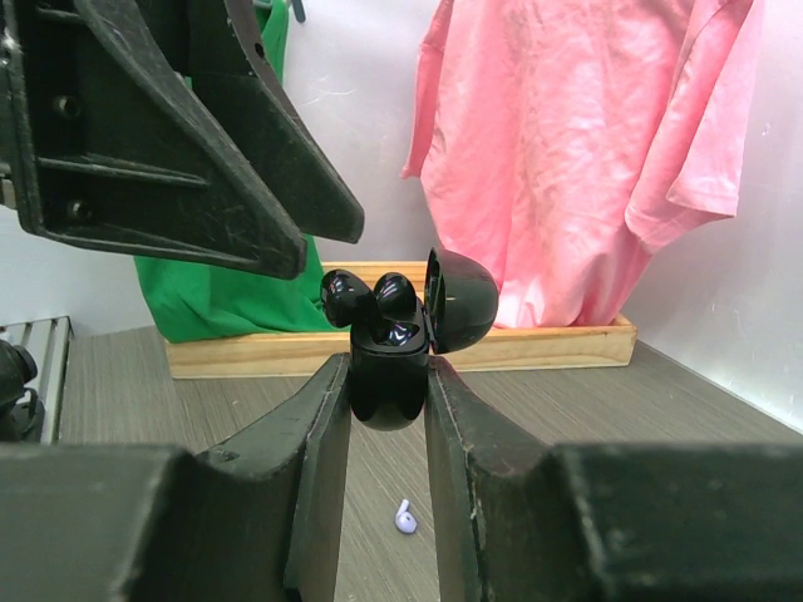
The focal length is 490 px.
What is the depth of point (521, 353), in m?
0.606
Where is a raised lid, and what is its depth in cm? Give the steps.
Position in the image: (459, 299)
Edges: (425, 301), (497, 301)
Size in pixels = 497 - 425 = 72 px
Real size ≈ 1.9 cm
Distance from the camera = focal length * real size / size in pixels = 490 * 1.9 / 72 = 12.9 cm
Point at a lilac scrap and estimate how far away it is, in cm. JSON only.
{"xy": [403, 517], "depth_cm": 40.1}
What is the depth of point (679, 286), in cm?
65.3
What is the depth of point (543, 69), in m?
0.562
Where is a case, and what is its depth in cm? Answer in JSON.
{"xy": [387, 370], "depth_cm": 11.9}
